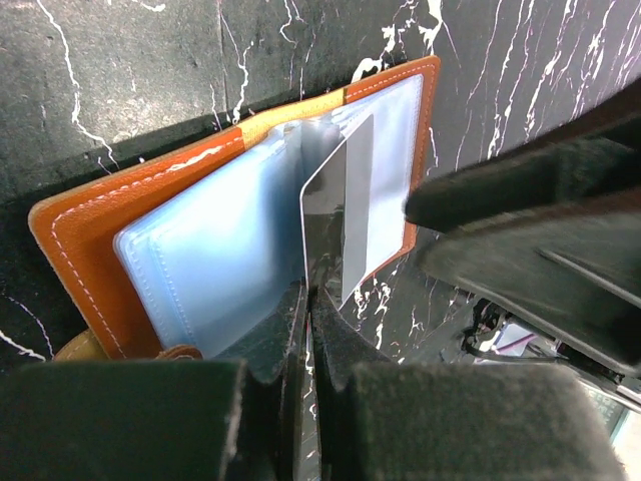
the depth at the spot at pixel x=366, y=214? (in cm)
I'd estimate 16.5 cm.
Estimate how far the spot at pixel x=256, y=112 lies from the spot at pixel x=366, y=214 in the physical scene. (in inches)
Best guess: 2.5 in.
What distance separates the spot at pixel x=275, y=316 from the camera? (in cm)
Around 10.7 cm.
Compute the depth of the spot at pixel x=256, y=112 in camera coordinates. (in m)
It's 0.124 m away.
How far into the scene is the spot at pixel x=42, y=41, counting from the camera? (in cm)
Approximately 8.1 cm.
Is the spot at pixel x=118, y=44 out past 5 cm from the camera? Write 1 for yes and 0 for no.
1
